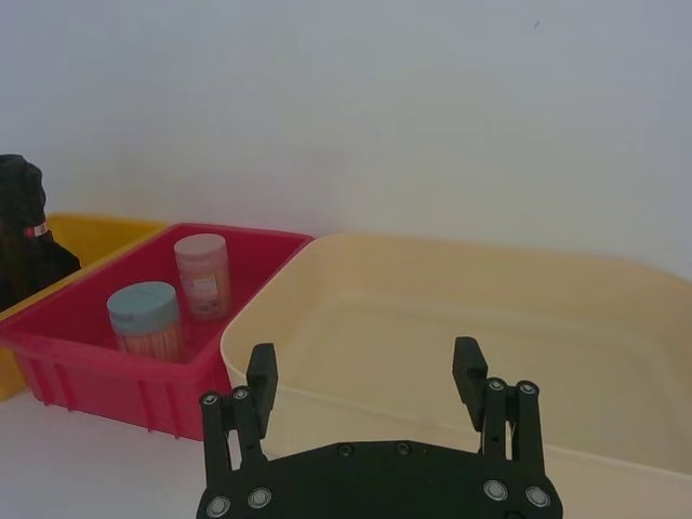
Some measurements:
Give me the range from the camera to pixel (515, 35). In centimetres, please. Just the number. 35.1
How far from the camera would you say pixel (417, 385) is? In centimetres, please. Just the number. 37.0
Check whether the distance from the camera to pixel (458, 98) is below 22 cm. No
